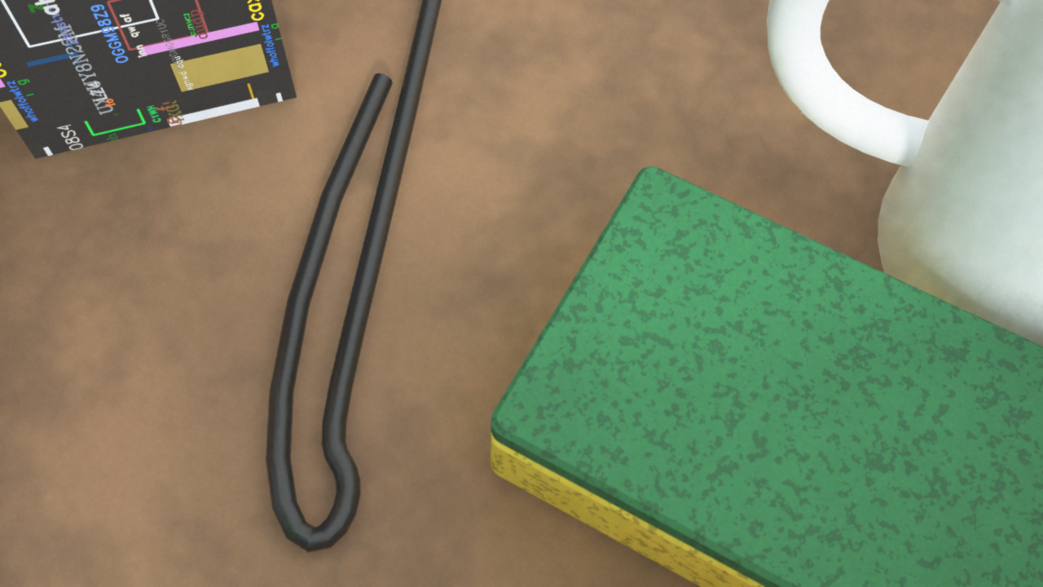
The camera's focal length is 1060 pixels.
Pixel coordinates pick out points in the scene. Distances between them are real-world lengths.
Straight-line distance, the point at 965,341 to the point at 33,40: 179 mm.
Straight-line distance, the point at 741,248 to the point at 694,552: 55 mm.
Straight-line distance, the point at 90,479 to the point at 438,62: 117 mm.
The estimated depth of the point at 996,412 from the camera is 180 mm.
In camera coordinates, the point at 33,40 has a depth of 199 mm.
